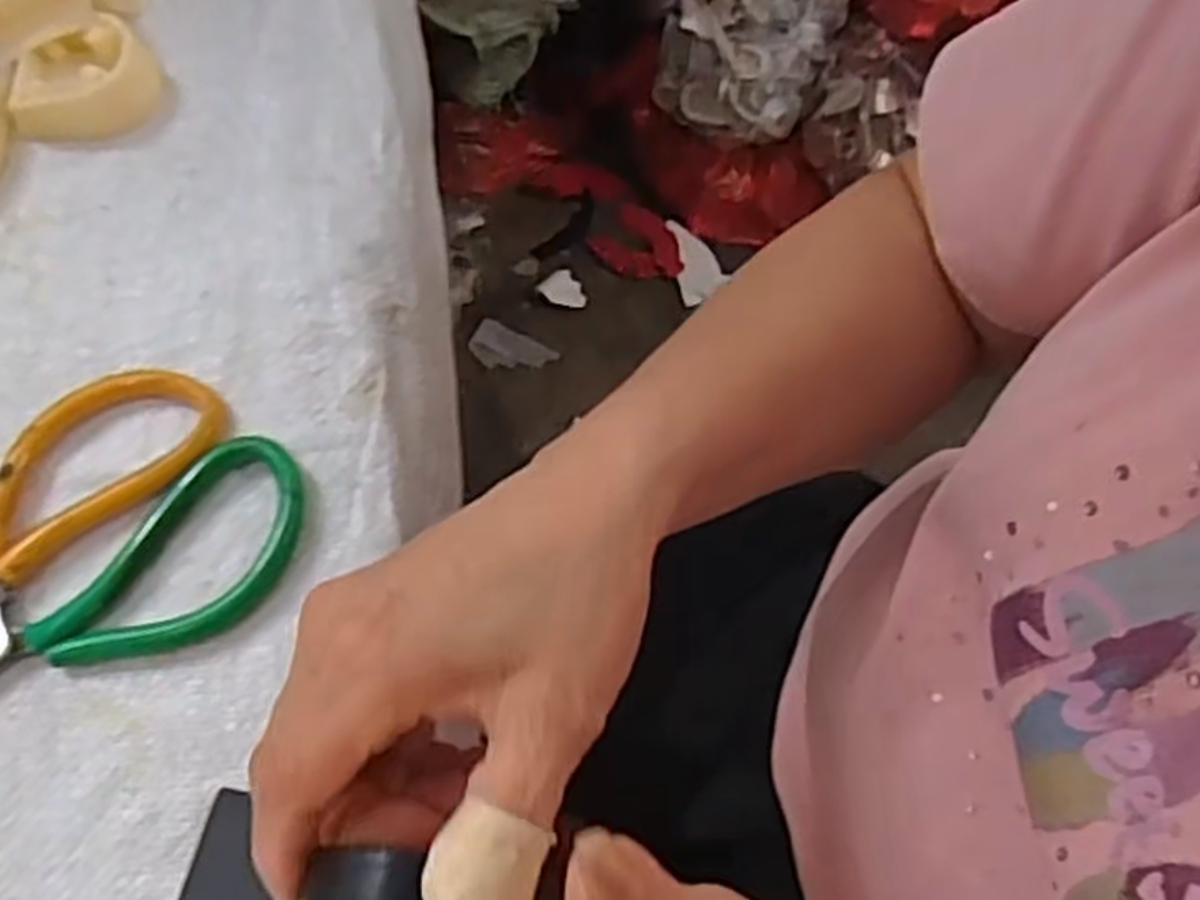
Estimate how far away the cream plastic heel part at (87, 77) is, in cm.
42.6
